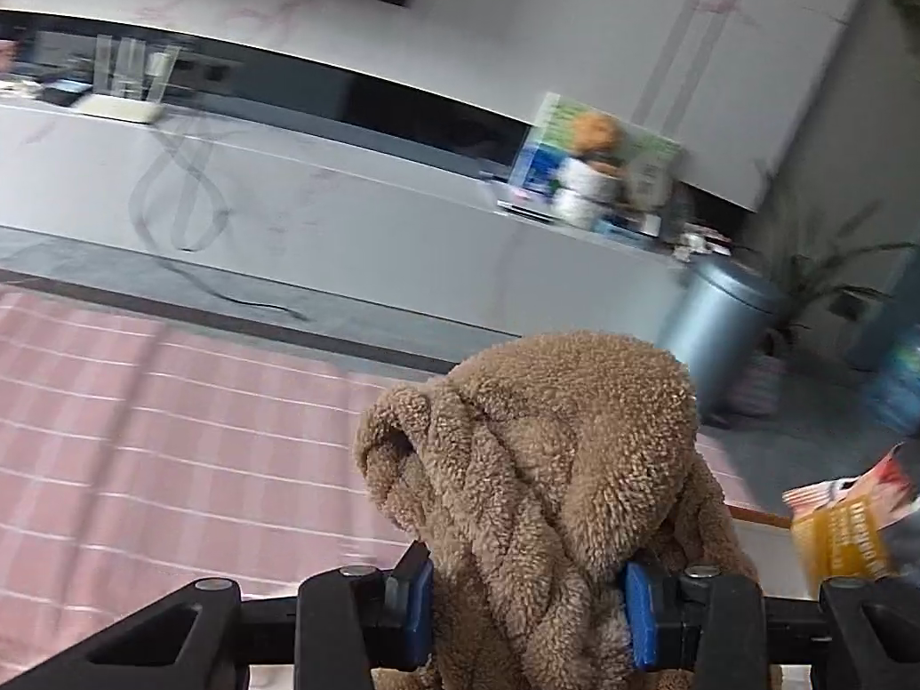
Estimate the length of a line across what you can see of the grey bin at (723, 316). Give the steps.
Physical size ≈ 21.9 cm
Edge pixels: (676, 308), (748, 356)
Size in the image = √((748 - 676)² + (356 - 308)²) = 87 px
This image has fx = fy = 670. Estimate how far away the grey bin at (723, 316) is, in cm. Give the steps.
Depth = focal length × physical size / size in the image = 670 × 21.9 / 87 = 168.7 cm
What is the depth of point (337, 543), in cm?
41.2
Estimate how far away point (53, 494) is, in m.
0.334
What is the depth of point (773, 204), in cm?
193.4
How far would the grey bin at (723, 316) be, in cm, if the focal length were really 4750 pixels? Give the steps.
Depth = focal length × physical size / size in the image = 4750 × 21.9 / 87 = 1195.7 cm
